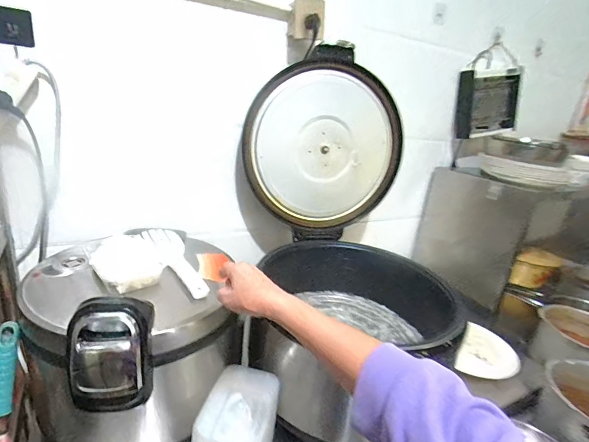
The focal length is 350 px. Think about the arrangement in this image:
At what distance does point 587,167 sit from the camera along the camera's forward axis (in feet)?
3.726

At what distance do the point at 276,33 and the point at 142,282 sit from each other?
684 mm

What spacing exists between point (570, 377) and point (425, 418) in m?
0.760

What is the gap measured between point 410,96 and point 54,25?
1204mm

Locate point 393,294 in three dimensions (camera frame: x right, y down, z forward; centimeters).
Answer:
(26.1, 19.5, 93.4)

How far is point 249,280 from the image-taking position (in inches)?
17.94

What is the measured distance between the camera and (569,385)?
0.828 meters

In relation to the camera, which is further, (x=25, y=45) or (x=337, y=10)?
(x=337, y=10)

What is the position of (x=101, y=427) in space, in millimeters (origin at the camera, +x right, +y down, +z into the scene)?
(-346, 371, 602)

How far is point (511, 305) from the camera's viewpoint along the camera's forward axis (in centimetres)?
132.6

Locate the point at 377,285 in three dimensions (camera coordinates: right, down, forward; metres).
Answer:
(0.223, 0.174, 0.953)

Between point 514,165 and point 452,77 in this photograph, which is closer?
point 514,165

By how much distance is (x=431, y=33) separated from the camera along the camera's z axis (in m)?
1.230

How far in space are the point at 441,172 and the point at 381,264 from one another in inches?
23.29

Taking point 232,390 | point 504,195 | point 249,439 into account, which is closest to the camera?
point 249,439

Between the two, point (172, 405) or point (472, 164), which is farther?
point (472, 164)

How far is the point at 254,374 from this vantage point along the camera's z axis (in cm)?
63.8

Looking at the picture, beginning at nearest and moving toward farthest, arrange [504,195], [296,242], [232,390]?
[232,390]
[296,242]
[504,195]

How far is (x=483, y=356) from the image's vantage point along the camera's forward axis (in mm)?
949

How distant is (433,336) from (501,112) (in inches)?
34.47

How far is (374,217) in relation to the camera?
149.6 centimetres

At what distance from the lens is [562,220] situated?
51.23 inches

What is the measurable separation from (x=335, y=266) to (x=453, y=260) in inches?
23.20
